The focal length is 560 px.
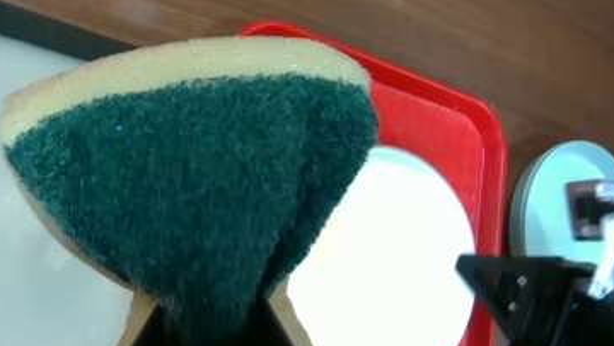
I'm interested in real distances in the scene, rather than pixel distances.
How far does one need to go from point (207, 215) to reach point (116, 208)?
0.042 feet

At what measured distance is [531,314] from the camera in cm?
40.6

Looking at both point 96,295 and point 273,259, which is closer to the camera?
point 273,259

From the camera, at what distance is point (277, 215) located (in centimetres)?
8.1

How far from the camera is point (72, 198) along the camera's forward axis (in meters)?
0.073

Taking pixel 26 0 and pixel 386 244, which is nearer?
pixel 26 0

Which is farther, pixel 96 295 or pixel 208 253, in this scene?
pixel 96 295

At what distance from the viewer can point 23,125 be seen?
7.0cm

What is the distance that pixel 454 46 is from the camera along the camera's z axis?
0.542m

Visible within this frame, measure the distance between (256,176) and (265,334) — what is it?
2.2 cm

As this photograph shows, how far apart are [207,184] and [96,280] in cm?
29.8

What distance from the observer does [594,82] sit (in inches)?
26.03

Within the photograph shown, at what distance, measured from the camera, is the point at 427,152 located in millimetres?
508

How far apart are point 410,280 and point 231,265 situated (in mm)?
418

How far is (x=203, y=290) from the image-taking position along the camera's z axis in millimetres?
80

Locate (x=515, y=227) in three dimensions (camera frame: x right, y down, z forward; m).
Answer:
(0.190, 0.049, 0.557)

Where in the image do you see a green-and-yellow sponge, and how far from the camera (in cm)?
(200, 154), 7.5 cm

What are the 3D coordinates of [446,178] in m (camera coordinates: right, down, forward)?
(0.120, 0.003, 0.517)
